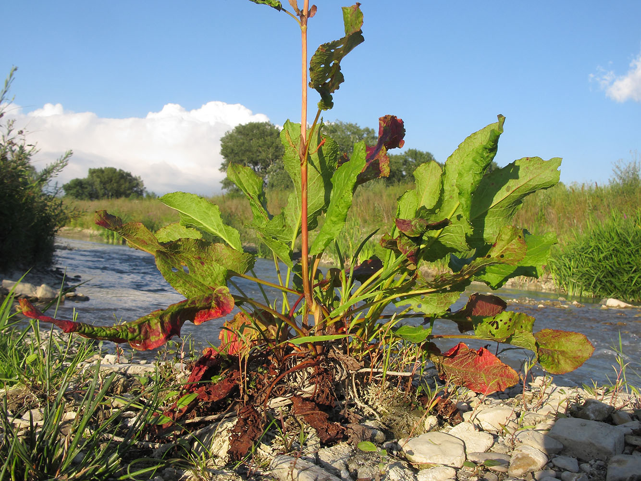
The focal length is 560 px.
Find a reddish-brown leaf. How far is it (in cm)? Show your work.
Position in the image: (147, 324)
Opposite edges: (28, 316), (233, 307)
Apparent size = sqrt((233 - 28)**2 + (316 - 307)**2) = 205 px
Real size ~ 27.7 cm
Distance = focal length * real size / apparent size = 560 * 27.7 / 205 = 75.7 cm
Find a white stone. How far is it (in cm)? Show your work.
Position in the image: (587, 438)
Opposite edges: (550, 430), (623, 446)
Apparent size = sqrt((623 - 550)**2 + (446 - 430)**2) = 75 px
Real size ~ 11.2 cm
Distance = focal length * real size / apparent size = 560 * 11.2 / 75 = 83.6 cm
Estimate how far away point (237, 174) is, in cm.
99.8
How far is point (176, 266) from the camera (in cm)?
83.3
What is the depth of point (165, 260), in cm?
83.0
